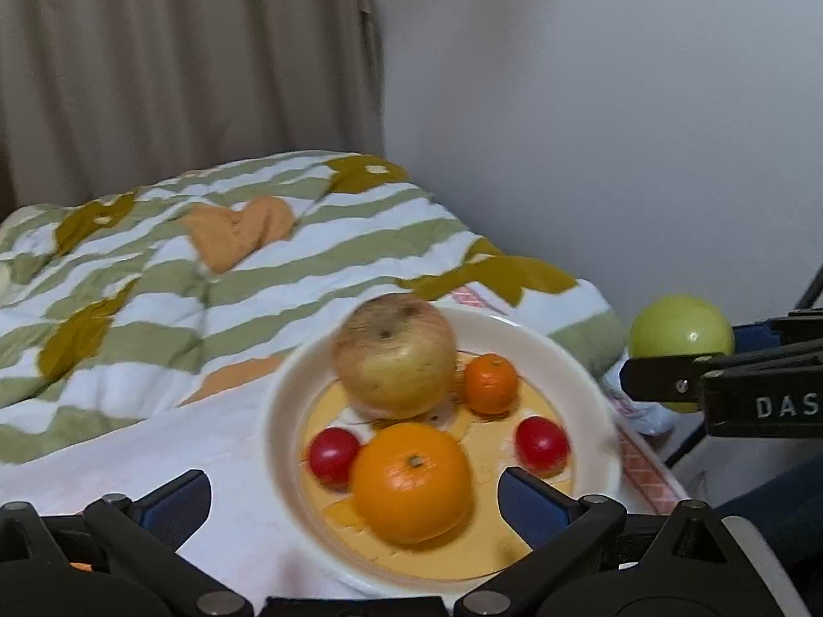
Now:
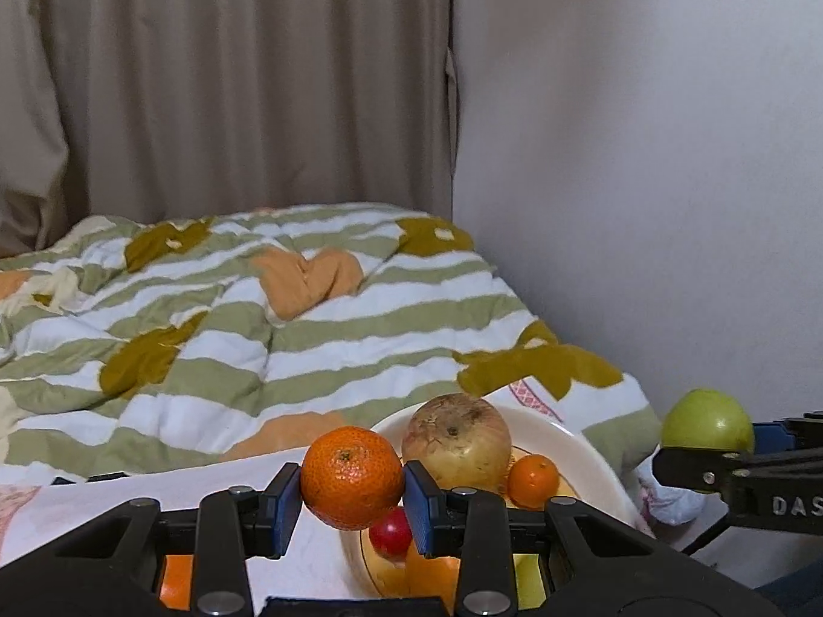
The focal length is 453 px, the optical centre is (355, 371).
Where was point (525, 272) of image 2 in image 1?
[464, 197]
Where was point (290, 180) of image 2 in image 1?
[214, 139]
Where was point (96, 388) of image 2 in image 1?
[35, 374]
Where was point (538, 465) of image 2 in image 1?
[491, 364]
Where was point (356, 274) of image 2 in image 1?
[287, 218]
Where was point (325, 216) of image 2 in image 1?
[253, 168]
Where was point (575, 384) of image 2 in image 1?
[527, 292]
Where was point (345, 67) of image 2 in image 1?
[258, 20]
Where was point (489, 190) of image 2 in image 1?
[419, 121]
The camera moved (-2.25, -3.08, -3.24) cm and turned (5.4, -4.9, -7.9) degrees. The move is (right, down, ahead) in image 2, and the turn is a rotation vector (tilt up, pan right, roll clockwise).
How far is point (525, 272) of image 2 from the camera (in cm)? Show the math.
In image 1: (464, 197)
Lens distortion: too large to triangulate
Depth ≈ 103.4 cm
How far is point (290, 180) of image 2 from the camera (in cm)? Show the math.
In image 1: (214, 139)
Lens distortion: too large to triangulate
Depth ≈ 127.0 cm
